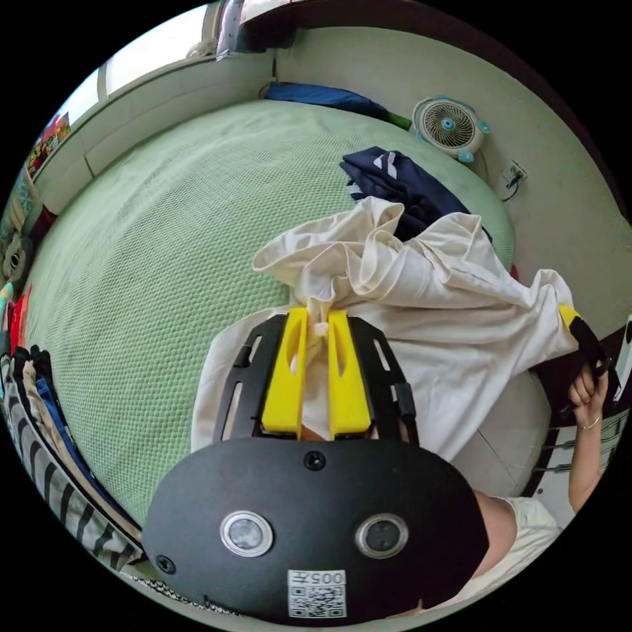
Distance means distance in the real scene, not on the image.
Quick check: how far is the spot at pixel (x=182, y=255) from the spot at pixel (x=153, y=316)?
Somewhere around 3.6in.

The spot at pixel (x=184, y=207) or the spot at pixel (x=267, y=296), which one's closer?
the spot at pixel (x=267, y=296)

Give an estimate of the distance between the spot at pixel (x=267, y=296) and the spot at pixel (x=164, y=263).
It comes to 6.7in.

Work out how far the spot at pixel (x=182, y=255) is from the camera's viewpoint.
The camera is 8.1in from the spot at pixel (x=182, y=255).

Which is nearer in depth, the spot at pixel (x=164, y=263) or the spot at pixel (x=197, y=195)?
The spot at pixel (x=164, y=263) is closer to the camera.

